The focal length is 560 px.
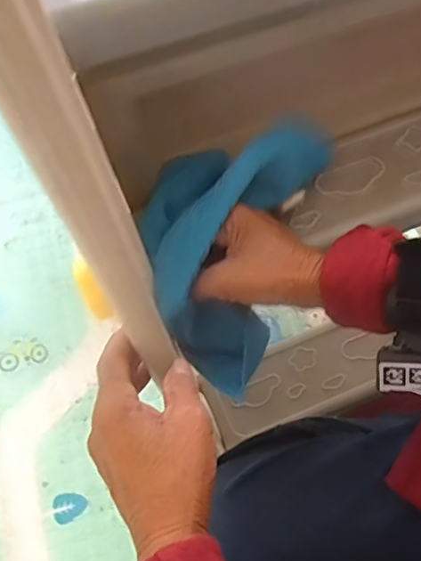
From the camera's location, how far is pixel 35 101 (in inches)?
7.97

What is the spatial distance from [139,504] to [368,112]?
0.420 meters

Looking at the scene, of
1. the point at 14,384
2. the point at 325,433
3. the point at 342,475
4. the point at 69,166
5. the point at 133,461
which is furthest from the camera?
the point at 14,384

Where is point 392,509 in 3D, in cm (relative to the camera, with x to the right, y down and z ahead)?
(12.5, 15.8, 35.4)

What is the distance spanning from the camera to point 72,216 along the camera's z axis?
0.804 ft

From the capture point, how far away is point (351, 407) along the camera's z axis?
56.6 centimetres

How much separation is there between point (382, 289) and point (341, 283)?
0.085 ft

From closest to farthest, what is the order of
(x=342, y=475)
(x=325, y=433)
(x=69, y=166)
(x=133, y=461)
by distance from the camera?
(x=69, y=166)
(x=133, y=461)
(x=342, y=475)
(x=325, y=433)

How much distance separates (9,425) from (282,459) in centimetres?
49.1

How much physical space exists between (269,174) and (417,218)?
0.480 feet

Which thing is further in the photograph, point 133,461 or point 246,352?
point 246,352

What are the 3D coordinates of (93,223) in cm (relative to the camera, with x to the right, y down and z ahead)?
(-4.8, -2.2, 25.3)

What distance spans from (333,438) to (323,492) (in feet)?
0.214

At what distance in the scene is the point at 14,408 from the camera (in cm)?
78.9

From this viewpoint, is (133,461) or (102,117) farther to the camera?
(102,117)

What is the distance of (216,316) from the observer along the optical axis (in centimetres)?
40.9

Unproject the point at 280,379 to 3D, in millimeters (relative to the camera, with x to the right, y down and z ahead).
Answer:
(75, 106, 579)

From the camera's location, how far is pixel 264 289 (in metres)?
0.364

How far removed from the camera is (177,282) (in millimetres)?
389

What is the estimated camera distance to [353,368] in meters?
0.582

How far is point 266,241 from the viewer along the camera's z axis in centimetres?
37.3

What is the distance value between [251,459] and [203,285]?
14.8 centimetres

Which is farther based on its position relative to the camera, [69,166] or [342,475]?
[342,475]
